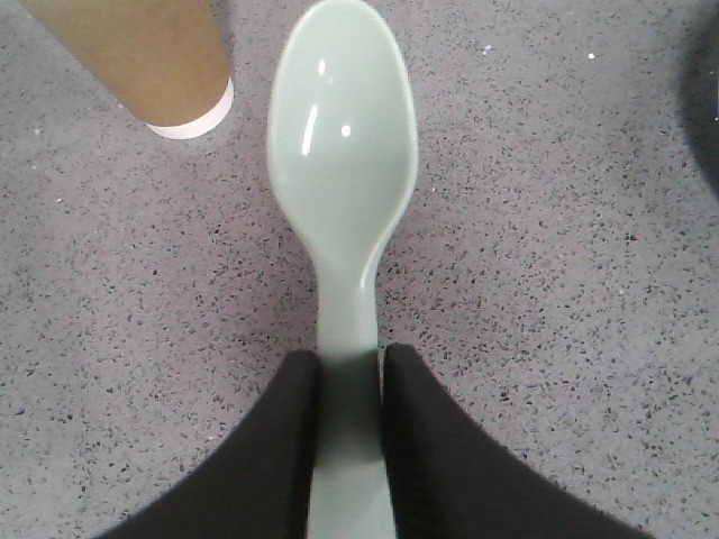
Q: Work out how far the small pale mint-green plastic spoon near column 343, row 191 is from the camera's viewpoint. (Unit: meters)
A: Roughly 0.122 m.
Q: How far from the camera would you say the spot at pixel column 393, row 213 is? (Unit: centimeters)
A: About 11.9 cm.
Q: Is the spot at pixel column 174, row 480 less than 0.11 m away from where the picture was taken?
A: No
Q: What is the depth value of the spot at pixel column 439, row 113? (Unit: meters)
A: It's 0.317 m away.
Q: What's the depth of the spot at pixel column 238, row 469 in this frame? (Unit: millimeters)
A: Depth: 73 mm.
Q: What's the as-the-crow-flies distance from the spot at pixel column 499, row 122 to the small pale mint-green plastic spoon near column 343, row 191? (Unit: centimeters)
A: Looks like 21.5 cm.
